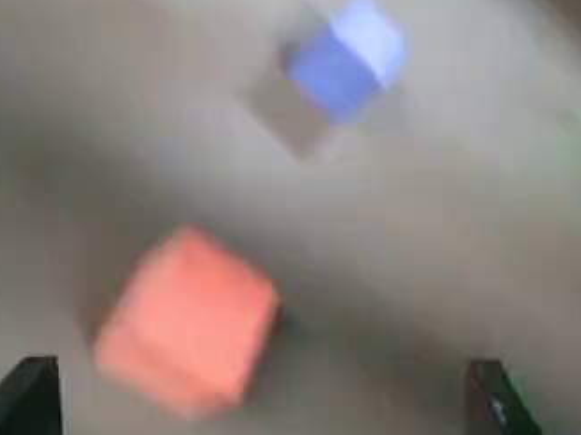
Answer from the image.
I'd like to know the width of the orange block at (187,320). [m] Tell me briefly.
Around 0.077m across.
Distance of the orange block at (187,320) from the lens? [m] Tell me briefly.
The orange block at (187,320) sits about 0.338m away.
